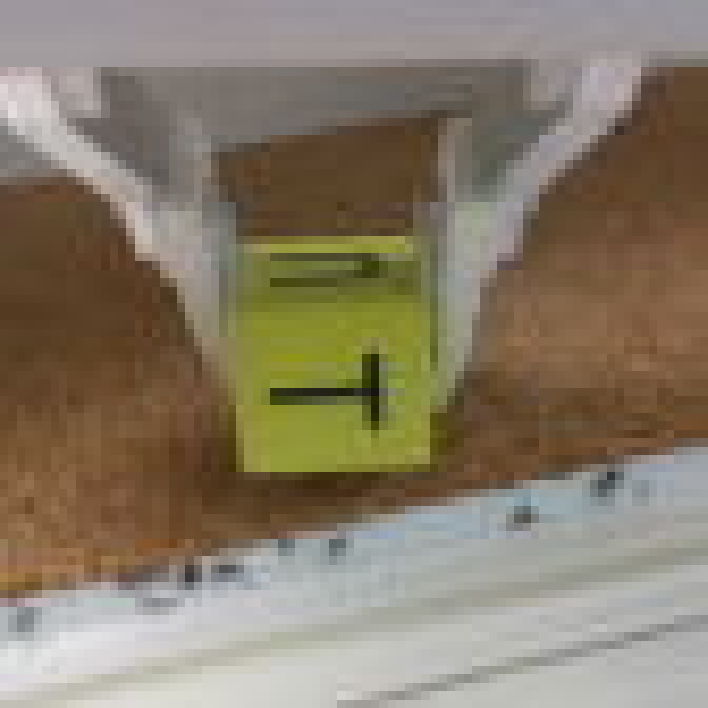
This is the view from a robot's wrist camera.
Prompt: distance the spot at 223,568 and the spot at 46,425
I need it in metres.
Response: 0.066 metres.

Prompt: please estimate depth for the spot at 223,568
I need it in metres.
Response: 0.164 metres.

Prompt: What depth does the camera see the spot at 248,644 at, in metres?
Response: 0.159 metres.

Prompt: Range to the spot at 257,316, in metres?
Response: 0.153 metres.

Prompt: distance camera the spot at 273,366
I need it in metres.
Response: 0.156 metres.

Prompt: Quick one: depth of the spot at 29,155, in metres?
Response: 0.381 metres.

Prompt: What's the as-the-crow-flies distance from the spot at 273,366 to the spot at 189,526, in metres?
Response: 0.036 metres.

Prompt: Distance to the spot at 46,425 exceeds distance to the spot at 189,526 by how much, in metres?
Response: 0.037 metres.

